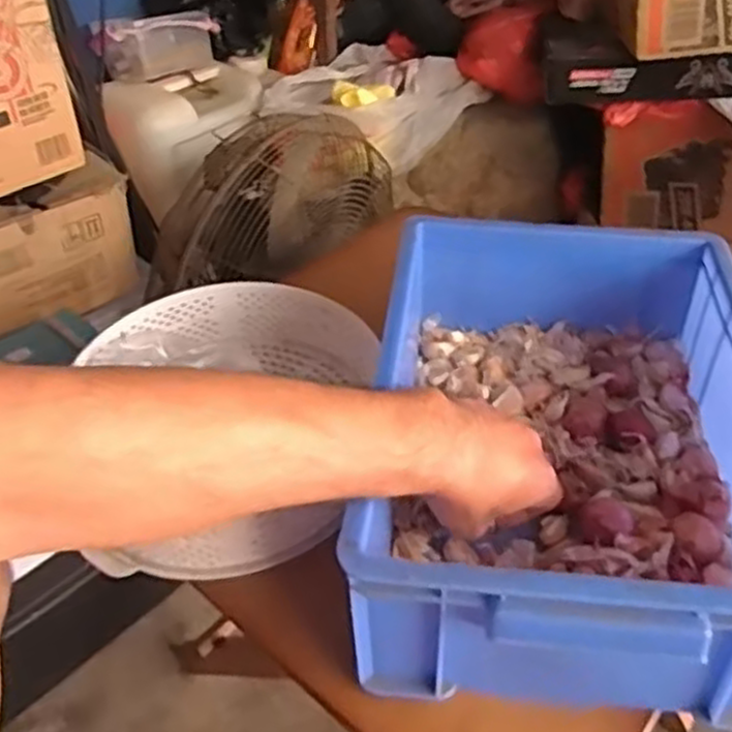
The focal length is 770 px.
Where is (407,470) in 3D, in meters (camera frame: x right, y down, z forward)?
(0.023, 0.051, 0.420)

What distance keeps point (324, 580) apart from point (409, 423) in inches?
6.24

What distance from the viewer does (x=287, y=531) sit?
55.5cm

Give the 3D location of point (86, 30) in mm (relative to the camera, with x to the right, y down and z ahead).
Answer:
(-467, -566, 1255)

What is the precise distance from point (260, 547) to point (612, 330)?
350 mm

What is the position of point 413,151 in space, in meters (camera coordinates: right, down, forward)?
(0.086, -0.391, 1.346)

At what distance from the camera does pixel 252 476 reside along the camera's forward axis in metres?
0.367

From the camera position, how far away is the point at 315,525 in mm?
562

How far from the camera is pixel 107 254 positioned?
106.9 centimetres

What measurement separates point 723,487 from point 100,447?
0.431m

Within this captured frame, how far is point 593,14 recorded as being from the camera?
1244mm

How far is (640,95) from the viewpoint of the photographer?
1.149 meters

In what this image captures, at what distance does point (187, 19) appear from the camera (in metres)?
1.248

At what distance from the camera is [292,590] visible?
1.755 feet

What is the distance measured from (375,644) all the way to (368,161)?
3.041 ft

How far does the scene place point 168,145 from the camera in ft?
4.048

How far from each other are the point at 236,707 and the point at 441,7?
1.308 m

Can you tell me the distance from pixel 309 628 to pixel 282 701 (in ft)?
1.714
